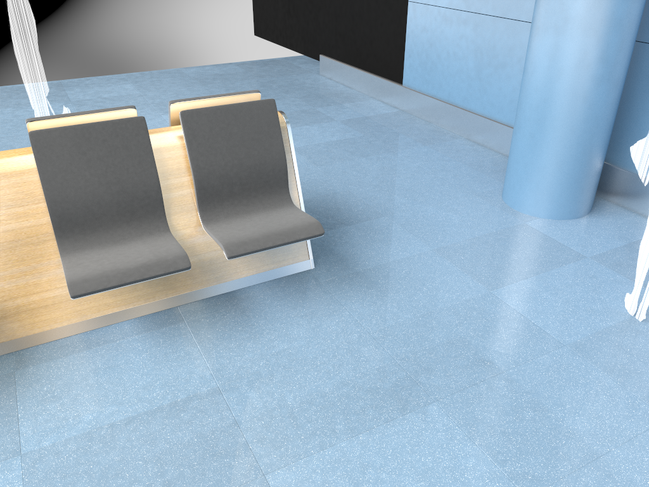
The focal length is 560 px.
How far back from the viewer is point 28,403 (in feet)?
7.33

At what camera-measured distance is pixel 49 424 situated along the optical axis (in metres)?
2.14

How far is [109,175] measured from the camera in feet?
8.33

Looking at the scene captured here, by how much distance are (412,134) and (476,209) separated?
1592 mm

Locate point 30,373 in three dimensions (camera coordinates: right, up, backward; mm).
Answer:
(-1249, -553, -2385)

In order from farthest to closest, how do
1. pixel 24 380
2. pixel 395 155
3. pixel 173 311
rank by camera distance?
pixel 395 155 > pixel 173 311 > pixel 24 380

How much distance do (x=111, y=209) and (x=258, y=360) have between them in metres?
0.96

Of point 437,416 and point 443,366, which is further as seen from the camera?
point 443,366

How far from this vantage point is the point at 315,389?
7.57 feet

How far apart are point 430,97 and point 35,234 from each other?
3.92 metres

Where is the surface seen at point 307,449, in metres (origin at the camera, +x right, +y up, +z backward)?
(-0.06, -0.75, -2.04)

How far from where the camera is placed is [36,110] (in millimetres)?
3306

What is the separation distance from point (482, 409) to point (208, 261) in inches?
58.4

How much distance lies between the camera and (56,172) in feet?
8.02

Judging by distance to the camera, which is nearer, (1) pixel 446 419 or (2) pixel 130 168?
(1) pixel 446 419

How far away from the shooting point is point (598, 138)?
3404 mm

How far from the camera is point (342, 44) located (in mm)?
7278

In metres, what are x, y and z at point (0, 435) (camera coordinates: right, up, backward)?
(-1.21, -0.72, -2.09)

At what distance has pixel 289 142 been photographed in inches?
117

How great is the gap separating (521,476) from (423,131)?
3765 millimetres

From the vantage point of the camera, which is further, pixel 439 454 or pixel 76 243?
pixel 76 243

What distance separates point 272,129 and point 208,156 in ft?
1.20

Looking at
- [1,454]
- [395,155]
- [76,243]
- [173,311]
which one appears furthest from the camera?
[395,155]
